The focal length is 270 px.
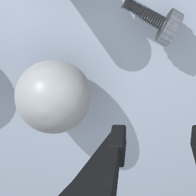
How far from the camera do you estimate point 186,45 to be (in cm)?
22.6

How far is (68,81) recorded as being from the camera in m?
0.21

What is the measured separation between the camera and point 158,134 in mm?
267

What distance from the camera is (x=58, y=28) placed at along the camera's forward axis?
23.9 cm

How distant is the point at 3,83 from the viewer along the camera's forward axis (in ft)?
0.88

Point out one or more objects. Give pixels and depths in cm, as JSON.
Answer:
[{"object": "bolt", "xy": [156, 20], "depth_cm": 20.4}, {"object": "ball", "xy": [53, 96], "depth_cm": 20.2}]

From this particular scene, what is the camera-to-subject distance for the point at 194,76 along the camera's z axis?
23.6 cm
